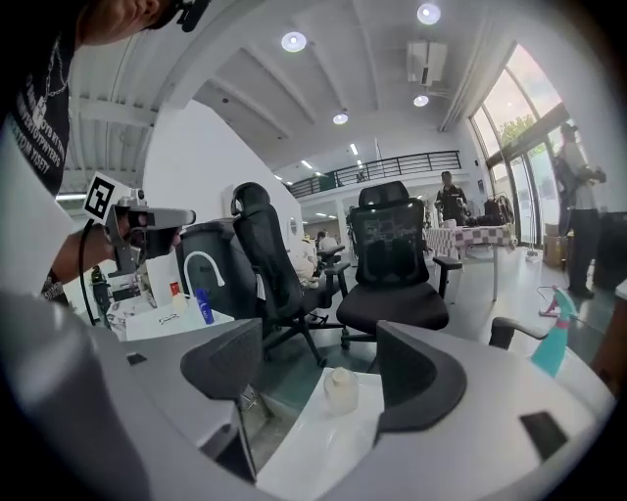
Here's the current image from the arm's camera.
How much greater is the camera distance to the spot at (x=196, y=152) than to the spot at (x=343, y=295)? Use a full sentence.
In this image, the spot at (x=196, y=152) is behind the spot at (x=343, y=295) by roughly 86.1 centimeters.
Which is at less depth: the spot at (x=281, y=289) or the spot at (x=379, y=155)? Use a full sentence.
Looking at the spot at (x=281, y=289) and the spot at (x=379, y=155), what sits nearer the lens is the spot at (x=281, y=289).
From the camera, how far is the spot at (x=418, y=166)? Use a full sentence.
Judging by eye, the spot at (x=418, y=166) is 477.0 centimeters from the camera.
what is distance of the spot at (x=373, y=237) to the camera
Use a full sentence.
The spot at (x=373, y=237) sits 100.3 centimeters from the camera.
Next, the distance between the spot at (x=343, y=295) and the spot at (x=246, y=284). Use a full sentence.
The segment joining the spot at (x=343, y=295) and the spot at (x=246, y=284) has a length of 75.1 centimeters.
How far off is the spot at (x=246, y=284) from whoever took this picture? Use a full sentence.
In camera coordinates, the spot at (x=246, y=284) has a depth of 110.0 centimeters.
